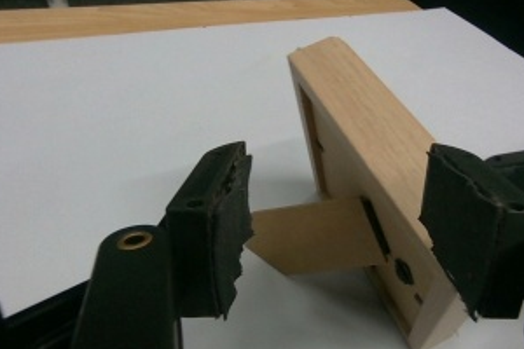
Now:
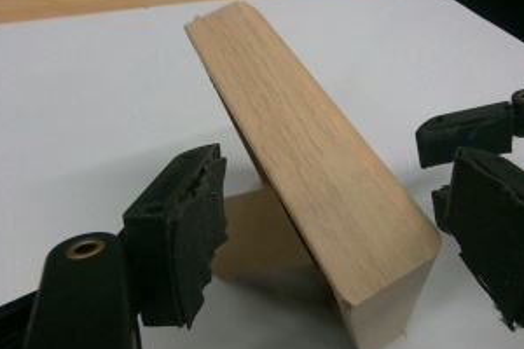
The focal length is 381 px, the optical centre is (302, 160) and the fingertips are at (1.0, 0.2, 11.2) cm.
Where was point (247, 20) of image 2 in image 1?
[343, 53]
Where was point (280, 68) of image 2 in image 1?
[377, 97]
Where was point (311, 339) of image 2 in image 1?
[369, 337]
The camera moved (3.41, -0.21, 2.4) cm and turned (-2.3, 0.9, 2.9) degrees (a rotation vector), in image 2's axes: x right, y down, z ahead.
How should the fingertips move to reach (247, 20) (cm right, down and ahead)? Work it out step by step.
In image 1: (343, 53)
Lens distortion: small
With the camera's turn undone = (343, 53) rotated by (2.3, -0.9, -2.9) degrees = (332, 35)
Parallax in x = 332 - 247 = 85 px
Pixels from centre = 332 - 302 = 30 px
Depth = (focal length * move right - pixels from centre * move ahead) / parallax = (381 * 3.41 - 30 * 2.4) / 85 = (1299.21 - 72) / 85 = 1227.21 / 85 = 14.4 cm
Right of the camera = (x - centre x) * depth / focal length = (247 - 302) * 14.4 / 381 = -2.1 cm
Down from the camera = (y - centre y) * depth / focal length = (20 - 160) * 14.4 / 381 = -5.3 cm
From the fingertips = (right, down, depth) - fingertips = (-2.1, -5.3, 14.4) - (1.0, 0.2, 11.2) = (-3.1, -5.5, 3.2) cm
Between the fingers? no
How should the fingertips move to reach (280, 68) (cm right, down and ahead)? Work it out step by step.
In image 1: (377, 97)
Lens distortion: small
With the camera's turn undone = (377, 97) rotated by (2.3, -0.9, -2.9) degrees = (368, 78)
Parallax in x = 368 - 280 = 88 px
Pixels from centre = 368 - 302 = 66 px
Depth = (focal length * move right - pixels from centre * move ahead) / parallax = (381 * 3.41 - 66 * 2.4) / 88 = (1299.21 - 158.4) / 88 = 1140.81 / 88 = 13.0 cm
Right of the camera = (x - centre x) * depth / focal length = (280 - 302) * 13.0 / 381 = -0.8 cm
Down from the camera = (y - centre y) * depth / focal length = (68 - 160) * 13.0 / 381 = -3.1 cm
From the fingertips = (right, down, depth) - fingertips = (-0.8, -3.1, 13.0) - (1.0, 0.2, 11.2) = (-1.8, -3.3, 1.8) cm
Between the fingers? no
